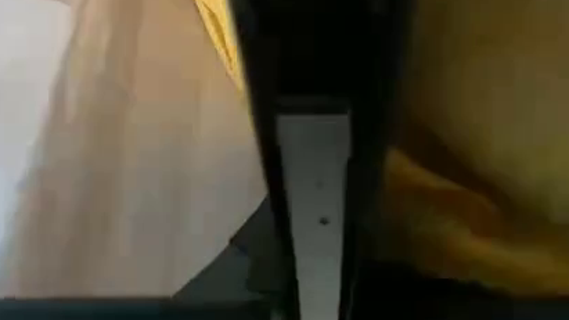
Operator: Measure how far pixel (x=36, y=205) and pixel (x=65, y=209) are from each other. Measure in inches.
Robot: 0.3 in
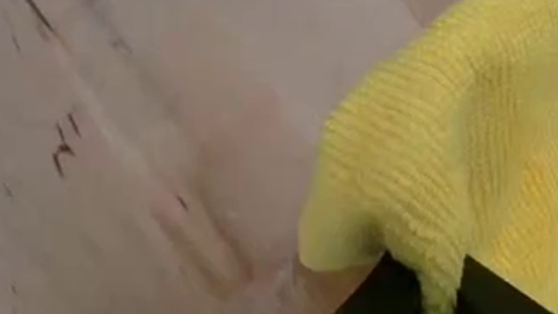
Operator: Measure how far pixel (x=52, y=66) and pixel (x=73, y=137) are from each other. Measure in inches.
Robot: 0.8 in
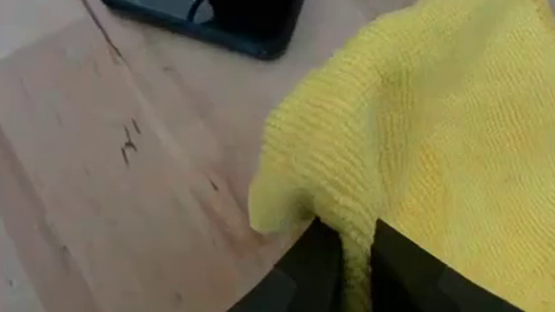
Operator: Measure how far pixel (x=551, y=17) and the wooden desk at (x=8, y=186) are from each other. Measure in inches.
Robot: 8.2 in
